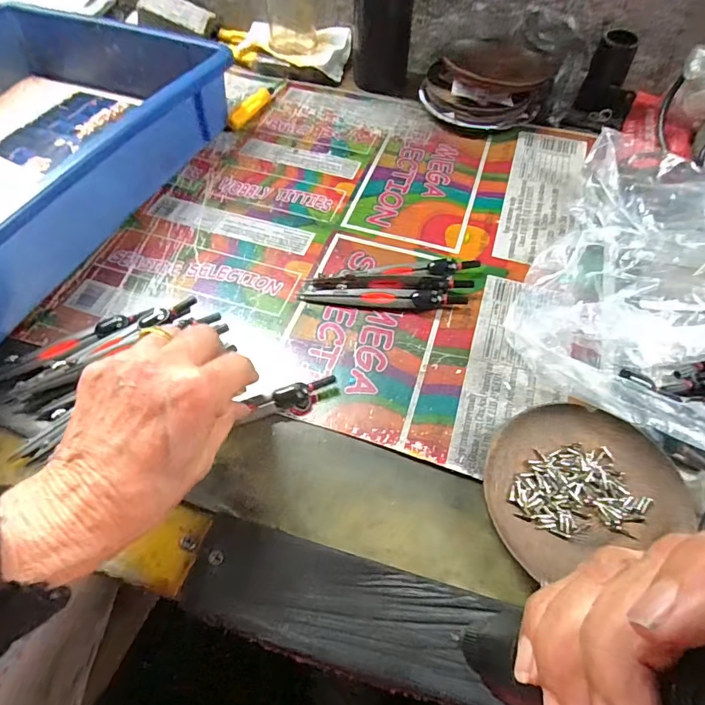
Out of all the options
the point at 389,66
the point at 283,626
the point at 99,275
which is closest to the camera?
the point at 283,626

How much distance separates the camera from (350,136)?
1.607 feet

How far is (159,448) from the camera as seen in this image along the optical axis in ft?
0.65

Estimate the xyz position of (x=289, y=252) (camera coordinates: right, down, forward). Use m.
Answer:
(-0.054, -0.086, 0.389)

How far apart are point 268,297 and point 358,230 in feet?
0.36

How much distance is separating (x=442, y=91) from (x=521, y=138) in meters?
0.10

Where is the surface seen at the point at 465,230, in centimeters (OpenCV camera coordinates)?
(10.1, -11.0, 40.8)

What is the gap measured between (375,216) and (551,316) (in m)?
0.19

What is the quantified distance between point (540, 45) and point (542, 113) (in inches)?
3.07

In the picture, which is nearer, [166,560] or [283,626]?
[283,626]

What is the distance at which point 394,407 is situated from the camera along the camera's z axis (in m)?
0.30

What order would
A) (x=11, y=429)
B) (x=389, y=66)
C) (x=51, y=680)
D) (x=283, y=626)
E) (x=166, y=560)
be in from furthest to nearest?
(x=389, y=66)
(x=51, y=680)
(x=11, y=429)
(x=166, y=560)
(x=283, y=626)

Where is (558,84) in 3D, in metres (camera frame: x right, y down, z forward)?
(0.224, -0.291, 0.493)

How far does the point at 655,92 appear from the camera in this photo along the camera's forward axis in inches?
20.97

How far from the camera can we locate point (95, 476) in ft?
0.62

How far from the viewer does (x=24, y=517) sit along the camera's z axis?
18.2 centimetres

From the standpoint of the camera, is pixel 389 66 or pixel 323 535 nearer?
pixel 323 535

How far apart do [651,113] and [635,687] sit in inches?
23.46

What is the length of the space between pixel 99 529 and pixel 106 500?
0.040 ft

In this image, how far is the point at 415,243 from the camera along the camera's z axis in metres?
0.40

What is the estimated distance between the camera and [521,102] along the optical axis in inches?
19.35

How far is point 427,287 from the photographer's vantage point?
1.162ft

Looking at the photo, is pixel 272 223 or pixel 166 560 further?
pixel 272 223
